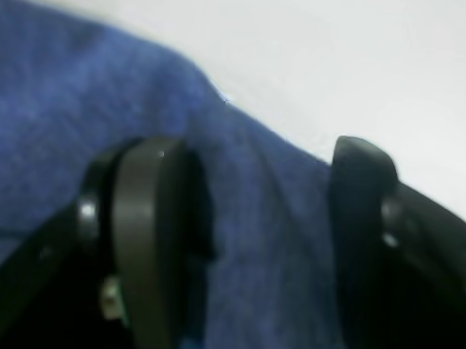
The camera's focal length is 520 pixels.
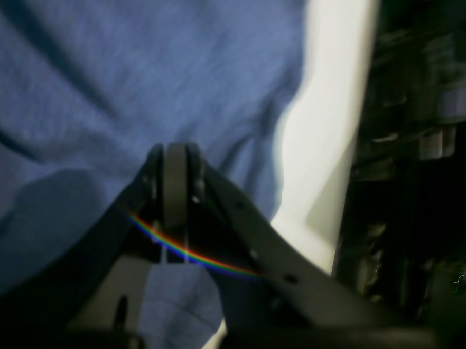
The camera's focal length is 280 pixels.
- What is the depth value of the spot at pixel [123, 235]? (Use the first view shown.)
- 8.5 cm
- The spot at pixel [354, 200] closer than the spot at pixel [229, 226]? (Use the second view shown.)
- no
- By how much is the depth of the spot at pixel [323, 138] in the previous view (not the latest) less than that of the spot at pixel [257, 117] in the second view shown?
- 14.6 cm
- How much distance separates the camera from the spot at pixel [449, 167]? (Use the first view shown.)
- 11.4 cm
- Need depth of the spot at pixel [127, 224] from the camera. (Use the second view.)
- 6.9 cm
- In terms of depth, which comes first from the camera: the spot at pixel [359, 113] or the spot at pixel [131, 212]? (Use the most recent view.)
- the spot at pixel [131, 212]
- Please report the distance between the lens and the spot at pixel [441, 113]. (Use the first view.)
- 11.8 cm
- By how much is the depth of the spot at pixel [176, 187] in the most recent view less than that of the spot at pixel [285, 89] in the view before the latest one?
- 4.6 cm
